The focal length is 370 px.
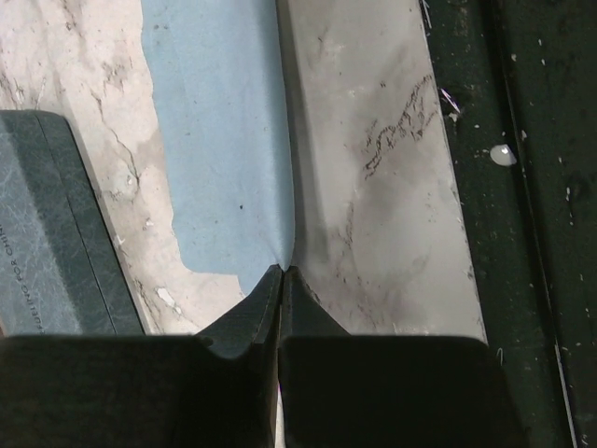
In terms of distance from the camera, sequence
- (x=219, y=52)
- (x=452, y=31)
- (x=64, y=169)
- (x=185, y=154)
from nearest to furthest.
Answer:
(x=452, y=31), (x=219, y=52), (x=185, y=154), (x=64, y=169)

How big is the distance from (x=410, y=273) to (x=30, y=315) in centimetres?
19.5

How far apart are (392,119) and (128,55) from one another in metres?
0.13

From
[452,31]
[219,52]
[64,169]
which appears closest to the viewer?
[452,31]

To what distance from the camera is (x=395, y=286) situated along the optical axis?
14.9 cm

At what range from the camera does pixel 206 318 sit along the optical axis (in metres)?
0.19

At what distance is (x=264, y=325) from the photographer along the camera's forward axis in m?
0.09

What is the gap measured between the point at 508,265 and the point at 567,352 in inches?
1.51

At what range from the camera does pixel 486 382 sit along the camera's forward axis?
0.03 m

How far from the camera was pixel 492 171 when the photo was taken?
12.9cm

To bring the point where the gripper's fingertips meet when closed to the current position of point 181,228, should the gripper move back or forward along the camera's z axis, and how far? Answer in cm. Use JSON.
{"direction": "forward", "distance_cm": 3.2}

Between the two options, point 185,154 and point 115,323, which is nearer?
point 185,154

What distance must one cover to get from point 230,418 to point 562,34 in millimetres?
140

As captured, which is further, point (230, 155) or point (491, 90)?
point (230, 155)

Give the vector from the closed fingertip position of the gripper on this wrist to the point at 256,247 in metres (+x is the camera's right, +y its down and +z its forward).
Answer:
(-0.013, -0.011, 0.007)

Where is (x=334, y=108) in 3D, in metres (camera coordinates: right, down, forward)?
(0.013, -0.047, 0.142)

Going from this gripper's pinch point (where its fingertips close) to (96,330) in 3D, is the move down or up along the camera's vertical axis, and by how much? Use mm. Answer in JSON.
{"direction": "down", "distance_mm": 33}

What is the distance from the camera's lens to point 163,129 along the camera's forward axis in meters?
0.17

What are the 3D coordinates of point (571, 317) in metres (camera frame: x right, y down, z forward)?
(0.096, 0.032, 0.129)

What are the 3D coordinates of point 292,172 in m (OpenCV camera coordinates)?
(-0.004, -0.024, 0.155)

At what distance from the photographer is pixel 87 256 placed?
189 millimetres

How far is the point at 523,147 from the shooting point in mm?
123

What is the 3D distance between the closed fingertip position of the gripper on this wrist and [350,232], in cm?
3.2

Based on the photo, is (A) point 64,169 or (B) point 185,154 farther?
(A) point 64,169

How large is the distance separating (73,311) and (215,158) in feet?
0.35

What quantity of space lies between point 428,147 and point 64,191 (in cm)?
17.6

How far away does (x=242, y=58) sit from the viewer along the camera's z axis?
0.458 ft
